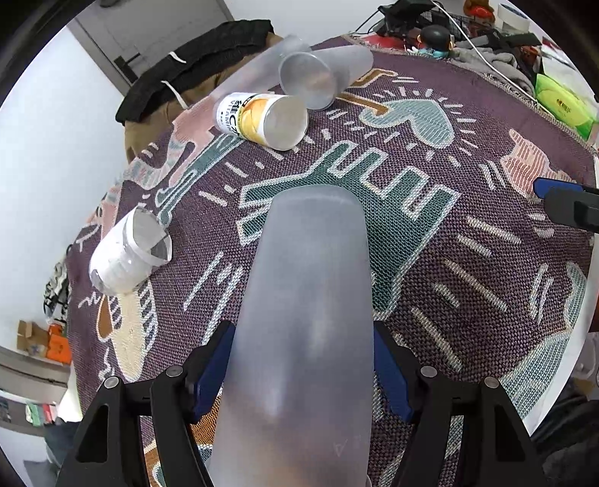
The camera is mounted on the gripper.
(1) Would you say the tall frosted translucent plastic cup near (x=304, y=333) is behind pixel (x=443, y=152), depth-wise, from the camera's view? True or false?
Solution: false
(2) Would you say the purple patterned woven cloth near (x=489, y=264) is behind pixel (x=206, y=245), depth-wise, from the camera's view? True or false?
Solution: false
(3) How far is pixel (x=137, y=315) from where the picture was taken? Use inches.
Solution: 8.3
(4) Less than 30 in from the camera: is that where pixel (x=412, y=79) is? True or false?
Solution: true
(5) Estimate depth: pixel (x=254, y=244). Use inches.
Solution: 7.9
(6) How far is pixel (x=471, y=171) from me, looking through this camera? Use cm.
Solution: 16.7
